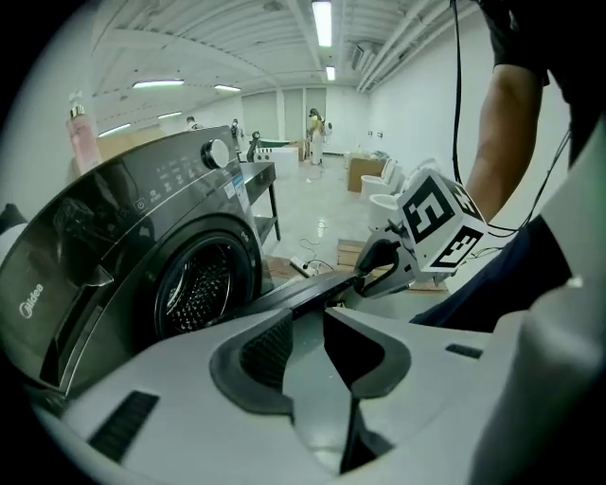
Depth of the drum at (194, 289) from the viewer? 0.43 meters
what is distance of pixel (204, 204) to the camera 0.25 meters
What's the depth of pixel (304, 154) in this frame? 4.37 meters
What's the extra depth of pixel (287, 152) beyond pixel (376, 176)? 0.59 meters
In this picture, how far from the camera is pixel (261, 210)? 2.04 meters
